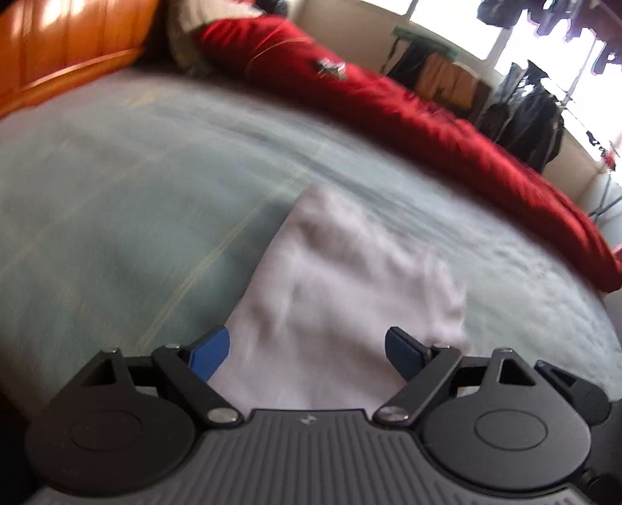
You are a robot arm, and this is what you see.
<question>The pale green bed sheet located at column 116, row 218 and the red quilt located at column 388, row 101: which is further from the camera? Tell me briefly.</question>
<answer>The red quilt is deeper.</answer>
<question>From the camera's point of view, is the spot at column 249, row 237 or the folded white garment located at column 342, row 295 farther away? Tell me briefly.</question>
<answer>That's the spot at column 249, row 237.</answer>
<question>i need the depth for the spot at column 79, row 201
Tell me briefly.</question>
<answer>That's 23.5cm.</answer>
<question>Tell me the depth offset from the spot at column 362, row 444 to the spot at column 458, row 34. Tell me briefly.</question>
<answer>The spot at column 458, row 34 is farther by 156.5cm.</answer>
<question>Would you say the spot at column 180, row 56 sits under 40cm away from the camera?</question>
<answer>no</answer>
